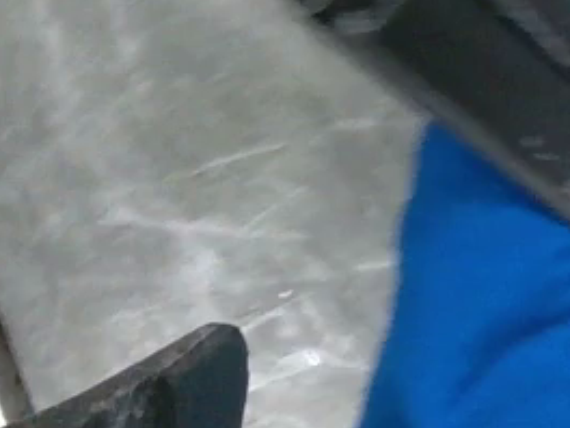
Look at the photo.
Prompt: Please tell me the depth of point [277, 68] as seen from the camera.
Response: About 0.247 meters from the camera.

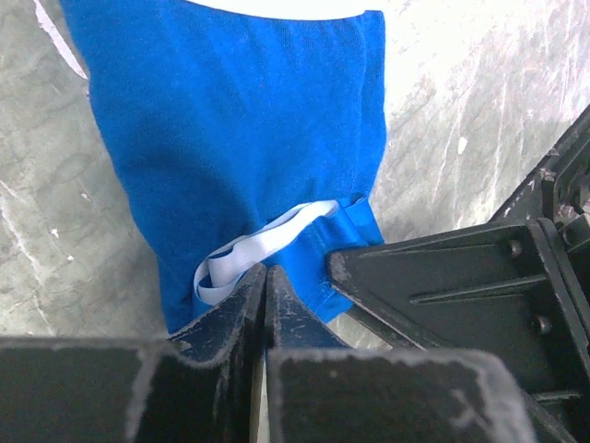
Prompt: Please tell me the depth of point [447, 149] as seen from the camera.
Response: About 0.236 meters from the camera.

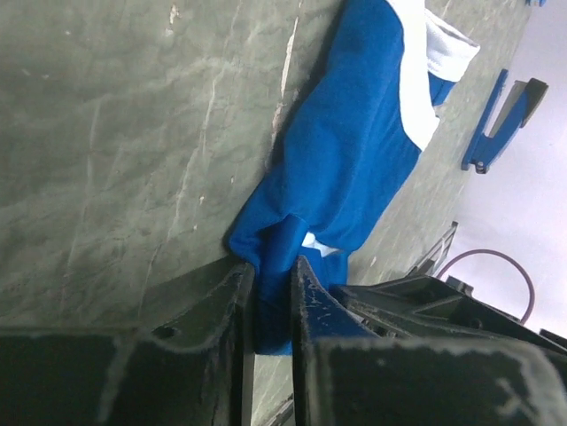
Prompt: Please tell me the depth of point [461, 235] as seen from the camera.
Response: About 0.729 meters from the camera.

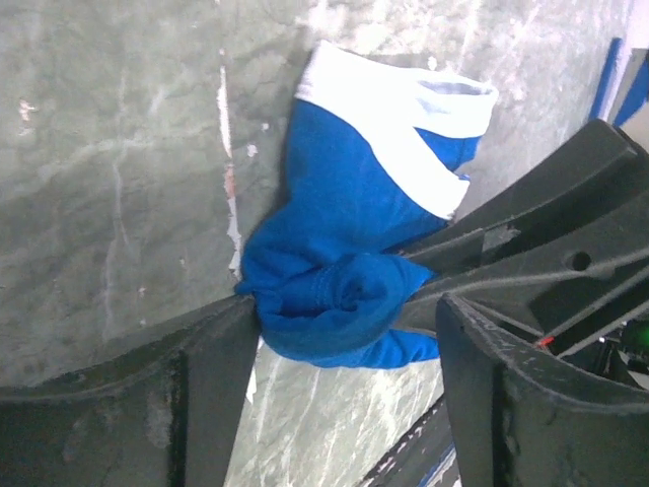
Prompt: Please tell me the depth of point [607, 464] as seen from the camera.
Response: About 0.048 meters from the camera.

